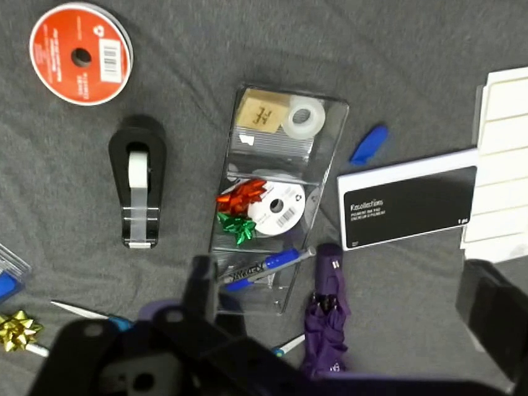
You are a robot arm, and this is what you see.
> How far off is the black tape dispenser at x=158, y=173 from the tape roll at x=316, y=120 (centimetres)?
19.9 centimetres
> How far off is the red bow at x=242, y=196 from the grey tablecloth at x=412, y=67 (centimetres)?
25.7 centimetres
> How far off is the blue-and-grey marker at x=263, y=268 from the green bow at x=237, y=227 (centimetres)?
9.6 centimetres
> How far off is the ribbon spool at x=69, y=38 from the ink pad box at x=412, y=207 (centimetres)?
49.1 centimetres
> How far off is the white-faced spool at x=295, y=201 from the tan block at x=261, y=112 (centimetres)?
13.2 centimetres
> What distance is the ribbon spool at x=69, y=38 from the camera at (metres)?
0.459 metres
